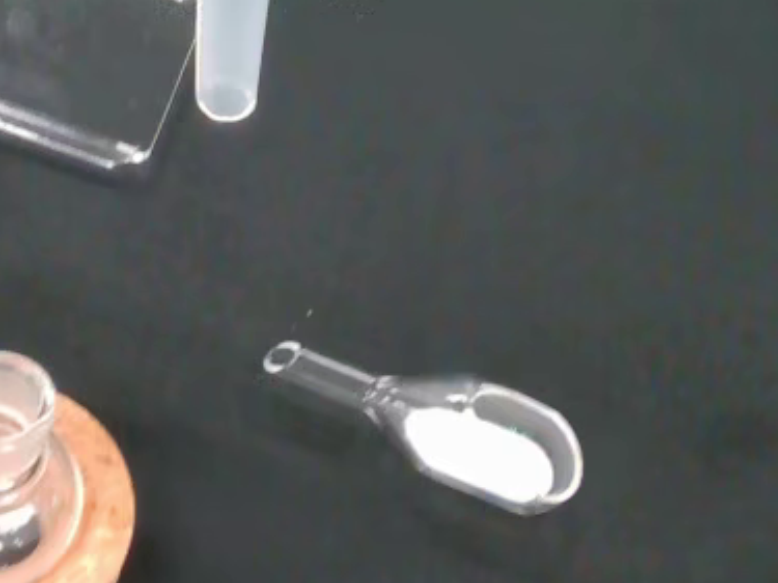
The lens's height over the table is 0.35 m.
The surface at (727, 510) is 0.00 m above the table.
